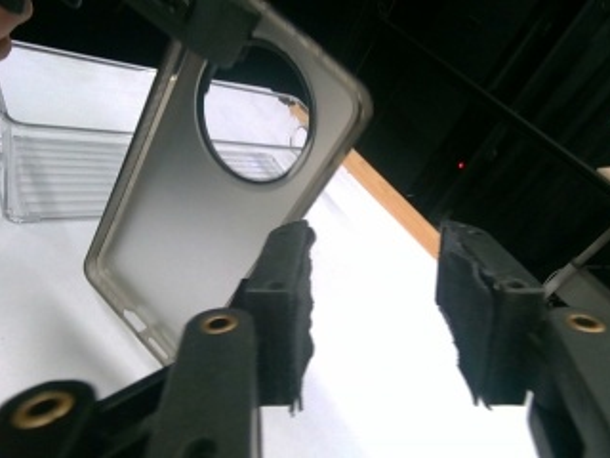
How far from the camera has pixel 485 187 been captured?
1.934 meters

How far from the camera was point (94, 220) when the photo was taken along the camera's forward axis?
303mm

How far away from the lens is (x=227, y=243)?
17.8 centimetres

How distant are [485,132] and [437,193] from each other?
11.40 inches

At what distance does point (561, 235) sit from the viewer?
5.892 ft

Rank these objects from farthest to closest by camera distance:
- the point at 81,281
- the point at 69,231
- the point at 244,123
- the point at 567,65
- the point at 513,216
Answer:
the point at 513,216 > the point at 567,65 > the point at 244,123 > the point at 69,231 > the point at 81,281

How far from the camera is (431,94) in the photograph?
145.5 cm

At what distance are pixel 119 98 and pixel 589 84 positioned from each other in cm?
189.3

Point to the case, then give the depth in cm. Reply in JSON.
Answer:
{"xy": [222, 191], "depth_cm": 17.4}

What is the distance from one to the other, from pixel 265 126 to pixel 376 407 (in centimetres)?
34.4

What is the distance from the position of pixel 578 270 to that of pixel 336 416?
1.549 meters

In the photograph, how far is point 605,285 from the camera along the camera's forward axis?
55.80 inches

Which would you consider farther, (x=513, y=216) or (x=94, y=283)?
(x=513, y=216)

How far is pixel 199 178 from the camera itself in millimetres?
179

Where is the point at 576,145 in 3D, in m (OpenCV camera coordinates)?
(1.183, -0.362, 1.704)

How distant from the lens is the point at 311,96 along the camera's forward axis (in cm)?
13.4

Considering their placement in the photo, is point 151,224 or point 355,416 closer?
point 151,224

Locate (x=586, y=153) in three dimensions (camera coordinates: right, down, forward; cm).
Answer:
(121.0, -32.5, 168.1)
